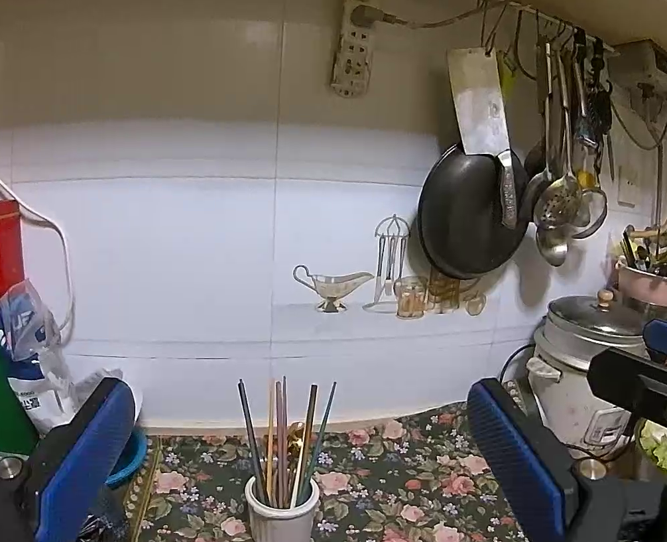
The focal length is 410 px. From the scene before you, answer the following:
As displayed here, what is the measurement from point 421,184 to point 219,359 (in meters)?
0.45

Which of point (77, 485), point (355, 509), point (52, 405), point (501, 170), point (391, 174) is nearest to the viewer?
point (77, 485)

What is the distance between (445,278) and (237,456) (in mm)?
484

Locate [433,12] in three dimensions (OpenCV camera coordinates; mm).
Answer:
(182, -444, 591)

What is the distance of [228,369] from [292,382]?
0.11 metres

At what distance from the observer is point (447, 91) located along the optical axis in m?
0.64

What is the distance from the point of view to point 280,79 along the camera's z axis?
1.872ft

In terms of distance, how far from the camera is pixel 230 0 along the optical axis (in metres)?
0.52

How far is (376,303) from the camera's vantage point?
69.4 centimetres

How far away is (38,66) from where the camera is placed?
0.46m

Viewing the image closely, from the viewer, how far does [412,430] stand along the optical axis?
0.73 m

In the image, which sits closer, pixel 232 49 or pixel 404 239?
pixel 232 49

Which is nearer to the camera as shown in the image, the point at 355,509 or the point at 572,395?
the point at 355,509

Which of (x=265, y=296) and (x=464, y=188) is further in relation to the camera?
(x=265, y=296)

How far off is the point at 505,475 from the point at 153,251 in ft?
1.95

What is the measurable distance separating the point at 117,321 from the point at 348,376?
1.345ft

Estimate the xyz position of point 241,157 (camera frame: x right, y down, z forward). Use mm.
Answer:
(-136, -170, 584)

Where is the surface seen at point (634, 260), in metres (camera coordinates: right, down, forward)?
(0.640, -0.020, 0.690)

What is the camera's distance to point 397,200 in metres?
0.66

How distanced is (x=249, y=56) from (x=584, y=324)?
70.9 centimetres

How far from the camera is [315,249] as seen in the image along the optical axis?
0.65 metres

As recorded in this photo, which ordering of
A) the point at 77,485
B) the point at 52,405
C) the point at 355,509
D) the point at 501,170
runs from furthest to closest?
1. the point at 501,170
2. the point at 355,509
3. the point at 52,405
4. the point at 77,485

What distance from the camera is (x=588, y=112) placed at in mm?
611
